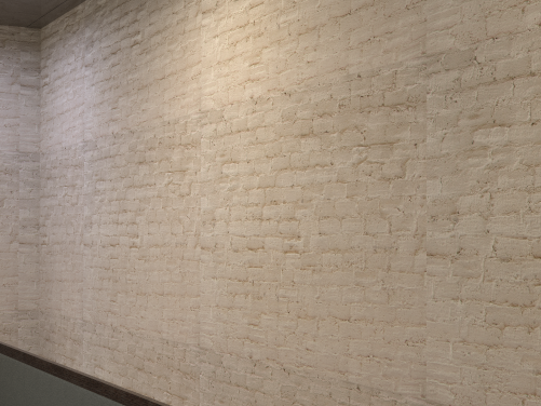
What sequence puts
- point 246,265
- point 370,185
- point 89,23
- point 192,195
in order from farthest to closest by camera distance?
point 89,23
point 192,195
point 246,265
point 370,185

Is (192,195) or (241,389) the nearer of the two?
(241,389)

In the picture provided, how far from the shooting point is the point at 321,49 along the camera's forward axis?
5.90 metres

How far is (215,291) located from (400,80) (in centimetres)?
243

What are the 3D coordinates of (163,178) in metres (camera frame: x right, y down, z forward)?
(-0.88, -0.20, 7.80)

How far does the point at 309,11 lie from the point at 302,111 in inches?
24.4

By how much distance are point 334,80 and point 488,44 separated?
1258mm

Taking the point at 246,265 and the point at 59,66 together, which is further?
the point at 59,66

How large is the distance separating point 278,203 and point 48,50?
16.9 feet

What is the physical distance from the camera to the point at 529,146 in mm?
4470

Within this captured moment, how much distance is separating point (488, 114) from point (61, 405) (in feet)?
8.28

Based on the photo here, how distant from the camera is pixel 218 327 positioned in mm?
6939

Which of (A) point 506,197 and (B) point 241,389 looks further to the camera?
(B) point 241,389

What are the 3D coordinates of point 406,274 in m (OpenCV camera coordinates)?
(0.71, 0.38, 5.17)

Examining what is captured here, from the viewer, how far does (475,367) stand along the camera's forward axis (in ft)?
15.5

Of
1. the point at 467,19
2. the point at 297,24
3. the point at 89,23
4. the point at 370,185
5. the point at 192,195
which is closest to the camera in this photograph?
the point at 467,19

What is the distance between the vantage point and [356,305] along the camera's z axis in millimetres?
5538

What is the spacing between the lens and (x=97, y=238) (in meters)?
9.05

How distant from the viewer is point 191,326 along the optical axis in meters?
7.31

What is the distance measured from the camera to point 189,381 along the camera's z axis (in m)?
7.32

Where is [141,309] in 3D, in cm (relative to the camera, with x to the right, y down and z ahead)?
(-110, 91, 813)

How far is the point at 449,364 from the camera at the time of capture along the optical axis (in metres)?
4.88

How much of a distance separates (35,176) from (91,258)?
1.89m
